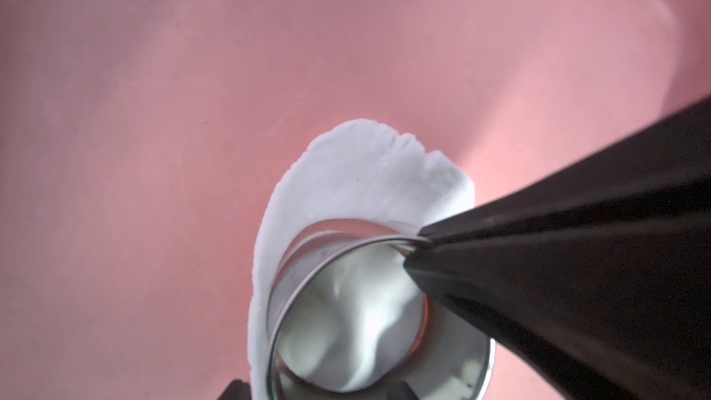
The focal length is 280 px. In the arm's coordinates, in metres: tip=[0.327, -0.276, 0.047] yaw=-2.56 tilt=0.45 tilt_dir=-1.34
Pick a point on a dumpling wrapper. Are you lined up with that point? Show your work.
Dumpling wrapper: at (352, 327)
Spot straight below the gripper: (301, 316)
Offset right in the image ≈ 0.020 m
Offset up in the image ≈ 0.001 m
Image right, in the arm's axes = (cos(yaw), sin(yaw)) = (cos(-2.56), sin(-2.56)) = (-0.836, -0.549)
Image up, in the arm's axes = (-sin(yaw), cos(yaw)) = (0.549, -0.836)
Move = offset right · image right + offset up · image up = 0.020 · (-0.836, -0.549) + 0.001 · (0.549, -0.836) = (-0.016, -0.012) m
Target = tip + move = (0.327, -0.276) + (-0.016, -0.012) = (0.311, -0.288) m
Length of the move = √((-0.016)² + (-0.012)²) = 0.02000 m
Lined up (within 0.02 m)? 0.02000 ≥ 0.02, so no
